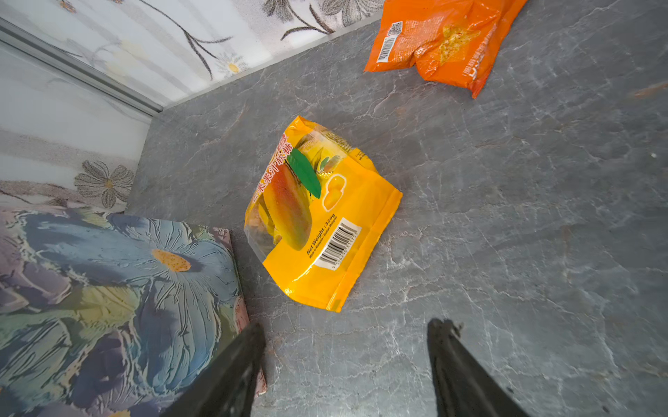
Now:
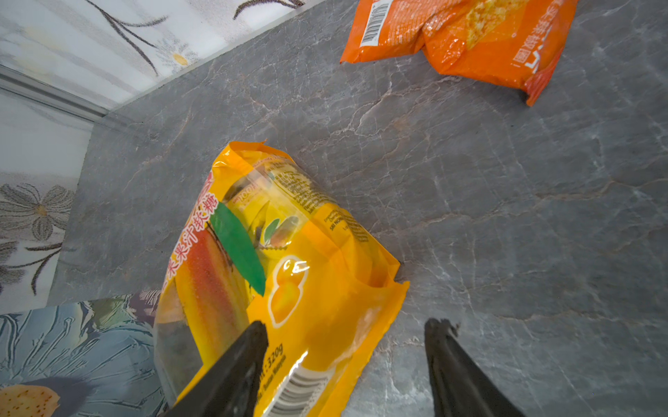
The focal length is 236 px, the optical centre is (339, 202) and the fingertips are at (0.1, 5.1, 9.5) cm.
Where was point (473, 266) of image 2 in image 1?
[440, 188]
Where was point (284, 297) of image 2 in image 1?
[332, 197]
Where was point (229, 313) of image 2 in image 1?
[298, 209]
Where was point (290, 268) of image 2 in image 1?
[336, 181]
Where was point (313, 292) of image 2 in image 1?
[349, 192]
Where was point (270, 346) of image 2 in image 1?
[325, 219]
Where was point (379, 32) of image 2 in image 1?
[388, 54]
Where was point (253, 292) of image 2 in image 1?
[312, 197]
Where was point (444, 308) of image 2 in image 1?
[423, 212]
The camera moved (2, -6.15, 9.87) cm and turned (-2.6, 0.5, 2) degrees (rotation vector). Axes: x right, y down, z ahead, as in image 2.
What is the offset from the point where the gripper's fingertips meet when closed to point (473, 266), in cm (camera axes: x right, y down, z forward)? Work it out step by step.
In image 1: (440, 188)
Lens distortion: small
Without the rotation = (440, 188) rotated by (2.6, -0.5, -2) degrees = (437, 174)
Disparity in y = 174 - 266 = -92 px
Pixels from centre = 174 - 202 = -28 px
Depth = (focal length * move down - pixels from centre * move ahead) / disparity = (236 * (-6.15) - (-28) * 9.87) / (-92) = (-1451.4 - (-276.36)) / (-92) = -1175.04 / (-92) = 12.8 cm
Right of the camera: about 7.3 cm
Down from the camera: about 3.2 cm
Offset = (right, down, depth) - fingertips = (7.3, 3.2, 12.8) - (0.1, 5.1, 9.5) = (7.2, -1.9, 3.3) cm
Would the fingertips close on that exact spot? no
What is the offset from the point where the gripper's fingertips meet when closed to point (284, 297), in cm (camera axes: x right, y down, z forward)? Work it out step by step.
In image 1: (332, 197)
Lens distortion: small
Without the rotation = (332, 197) rotated by (2.6, -0.5, -2) degrees = (330, 187)
Disparity in y = 187 - 297 = -110 px
Pixels from centre = 187 - 202 = -15 px
Depth = (focal length * move down - pixels from centre * move ahead) / disparity = (236 * (-6.15) - (-15) * 9.87) / (-110) = (-1451.4 - (-148.05)) / (-110) = -1303.35 / (-110) = 11.8 cm
Right of the camera: about -2.8 cm
Down from the camera: about 4.5 cm
Offset = (right, down, depth) - fingertips = (-2.8, 4.5, 11.8) - (0.1, 5.1, 9.5) = (-2.9, -0.6, 2.3) cm
Would the fingertips close on that exact spot? no
